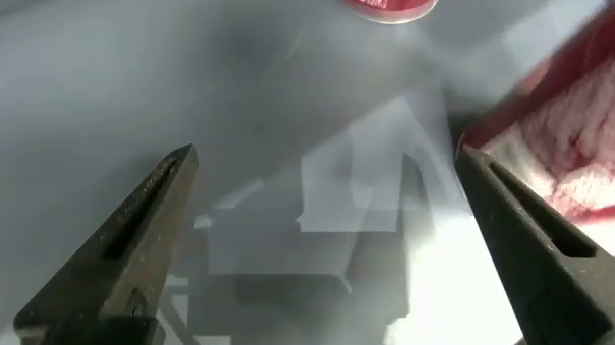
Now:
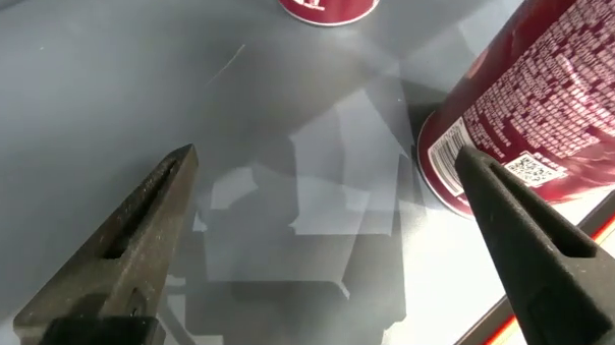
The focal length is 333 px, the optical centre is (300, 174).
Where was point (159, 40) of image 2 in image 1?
[202, 34]
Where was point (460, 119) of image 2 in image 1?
[512, 129]
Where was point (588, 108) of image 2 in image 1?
out of view
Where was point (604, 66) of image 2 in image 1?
out of view
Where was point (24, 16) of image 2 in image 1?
[72, 6]
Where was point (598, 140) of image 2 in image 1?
out of view
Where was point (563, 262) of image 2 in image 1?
on the gripper
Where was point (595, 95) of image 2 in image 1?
out of view
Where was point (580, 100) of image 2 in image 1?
out of view
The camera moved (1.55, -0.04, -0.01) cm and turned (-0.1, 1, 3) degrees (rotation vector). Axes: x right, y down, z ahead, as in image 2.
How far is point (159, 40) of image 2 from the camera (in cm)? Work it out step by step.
In image 1: (202, 34)
Lens distortion: small
Without the rotation = (202, 34) rotated by (0.1, -1, -3) degrees = (188, 38)
Shift in x = 188 - 159 = 29 px
Pixels from centre = 188 - 300 = -112 px
Depth = (focal length * move right - pixels from centre * move ahead) / shift = (333 * 1.55 - (-112) * (-0.01)) / 29 = (516.15 - 1.12) / 29 = 515.03 / 29 = 17.8 cm
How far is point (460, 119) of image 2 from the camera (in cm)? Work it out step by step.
In image 1: (512, 129)
Lens distortion: small
Without the rotation = (512, 129) rotated by (0.1, -1, -3) degrees = (501, 118)
Shift in x = 501 - 460 = 41 px
Pixels from centre = 501 - 300 = 201 px
Depth = (focal length * move right - pixels from centre * move ahead) / shift = (333 * 1.55 - 201 * (-0.01)) / 41 = (516.15 - (-2.01)) / 41 = 518.16 / 41 = 12.6 cm
